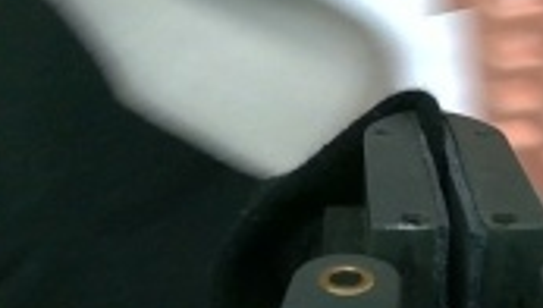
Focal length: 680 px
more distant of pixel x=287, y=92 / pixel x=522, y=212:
pixel x=287, y=92
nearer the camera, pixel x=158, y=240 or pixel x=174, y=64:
pixel x=158, y=240
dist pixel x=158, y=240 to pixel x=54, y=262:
2.7 centimetres
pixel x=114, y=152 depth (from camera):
20.1 centimetres
